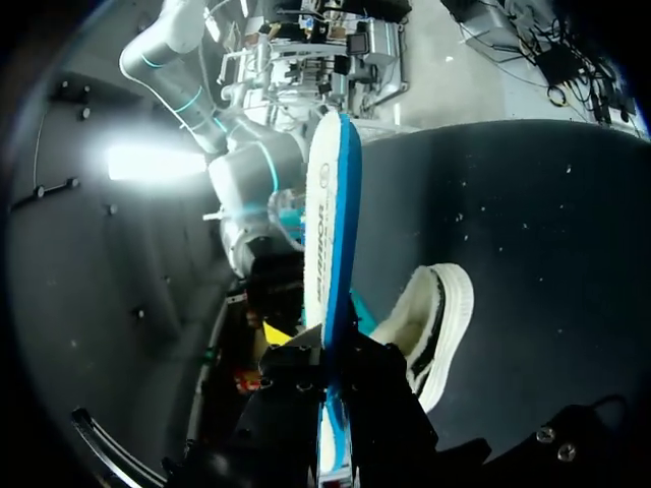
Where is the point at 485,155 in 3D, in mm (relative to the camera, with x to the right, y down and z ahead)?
(152, -94, 158)

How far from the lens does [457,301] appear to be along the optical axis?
0.634ft

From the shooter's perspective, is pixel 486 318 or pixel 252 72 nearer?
pixel 486 318

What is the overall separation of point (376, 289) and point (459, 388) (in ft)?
0.985

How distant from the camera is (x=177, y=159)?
6.773 feet

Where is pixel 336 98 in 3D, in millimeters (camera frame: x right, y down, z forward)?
(60, -2215, 2569)

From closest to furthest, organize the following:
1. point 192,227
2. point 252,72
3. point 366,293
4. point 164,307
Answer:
1. point 366,293
2. point 252,72
3. point 164,307
4. point 192,227

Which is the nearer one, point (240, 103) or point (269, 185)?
point (269, 185)

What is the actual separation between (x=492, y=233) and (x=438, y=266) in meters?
0.073

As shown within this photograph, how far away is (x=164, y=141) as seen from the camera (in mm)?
2196

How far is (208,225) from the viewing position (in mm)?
4237

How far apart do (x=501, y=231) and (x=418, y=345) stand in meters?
0.142

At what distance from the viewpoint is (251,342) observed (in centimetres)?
360.5

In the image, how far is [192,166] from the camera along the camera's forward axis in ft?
8.406

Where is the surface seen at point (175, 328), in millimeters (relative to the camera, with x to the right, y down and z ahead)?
(-2587, 1303, 2686)

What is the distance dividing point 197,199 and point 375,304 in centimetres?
440.9

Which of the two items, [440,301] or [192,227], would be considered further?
[192,227]

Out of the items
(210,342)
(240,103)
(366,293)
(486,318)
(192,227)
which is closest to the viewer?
(486,318)

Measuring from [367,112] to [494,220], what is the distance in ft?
8.046

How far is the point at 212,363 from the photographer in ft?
8.734

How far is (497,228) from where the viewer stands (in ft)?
0.520

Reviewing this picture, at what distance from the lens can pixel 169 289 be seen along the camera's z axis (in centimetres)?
271.4

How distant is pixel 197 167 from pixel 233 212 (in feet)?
10.978
